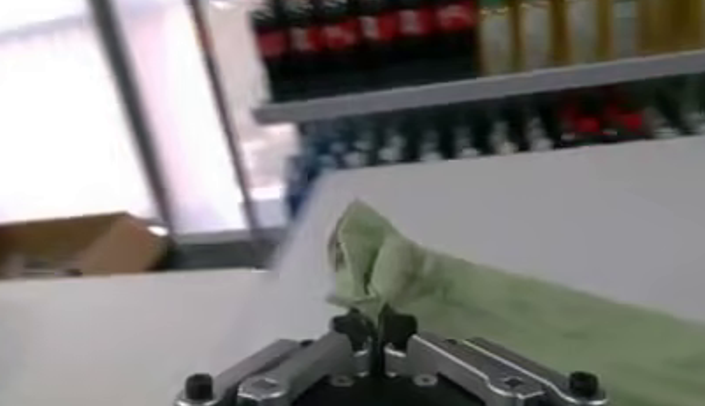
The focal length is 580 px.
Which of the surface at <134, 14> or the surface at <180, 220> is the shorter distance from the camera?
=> the surface at <134, 14>
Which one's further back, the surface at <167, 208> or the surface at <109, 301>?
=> the surface at <167, 208>
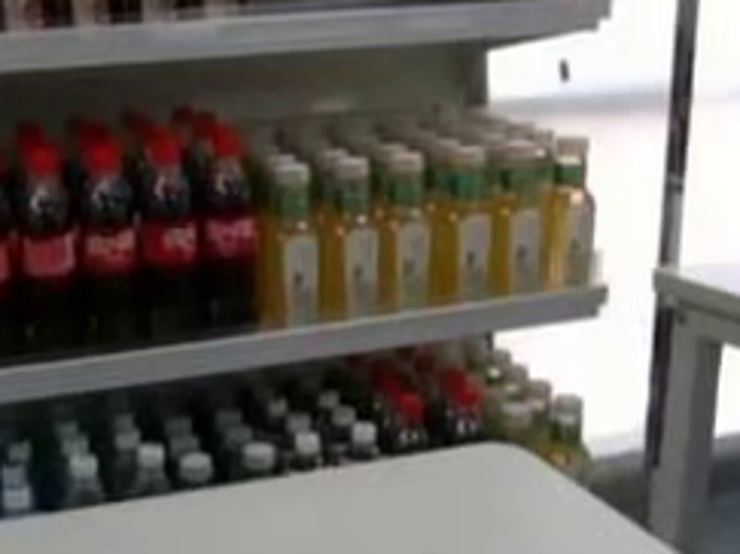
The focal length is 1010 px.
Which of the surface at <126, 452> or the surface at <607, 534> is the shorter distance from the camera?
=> the surface at <607, 534>
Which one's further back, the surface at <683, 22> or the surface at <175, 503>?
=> the surface at <683, 22>
